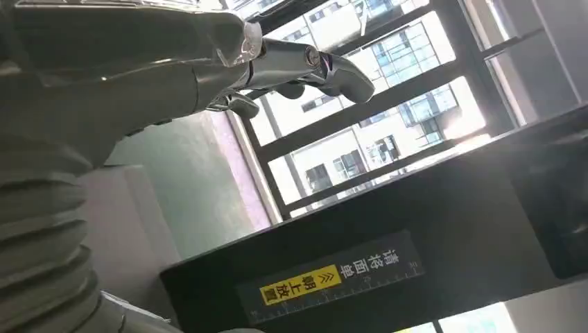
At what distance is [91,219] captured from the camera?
33.9cm
